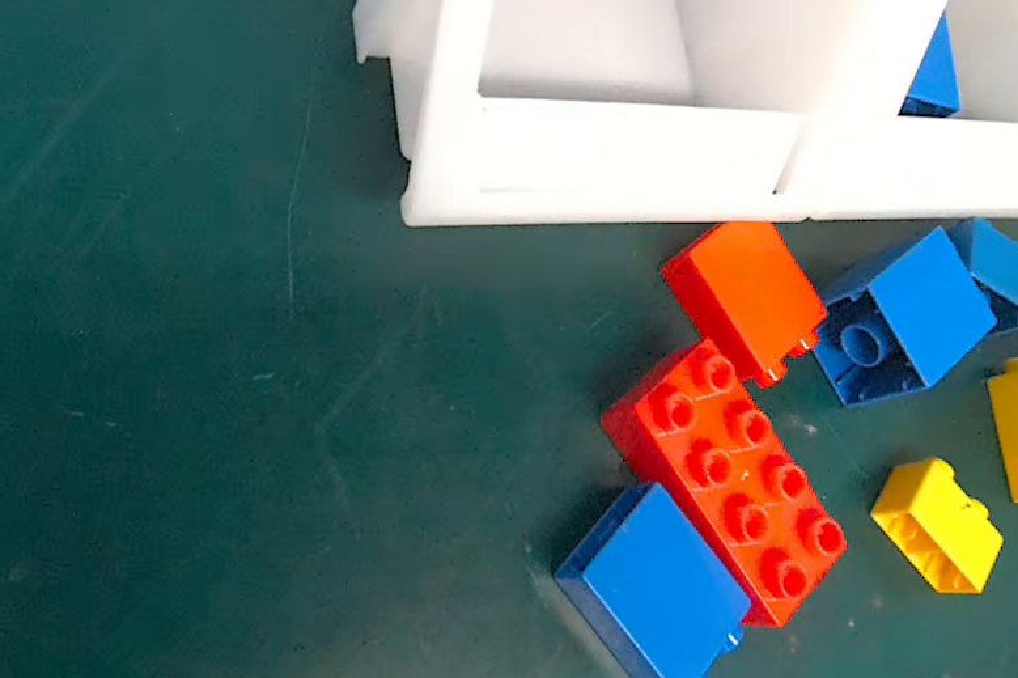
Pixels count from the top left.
When adding a border on one side to centre the red lego located at (688, 426), which side gets the border, right or left?
=> right
Tearing strips off a print of this image starting at its top, which of the red lego located at (688, 426) or the blue lego located at (645, 577) is torn away first?
=> the red lego
Tearing strips off a print of this image starting at its top, which of the red lego located at (688, 426) or the blue lego located at (645, 577) is torn away first?
=> the red lego
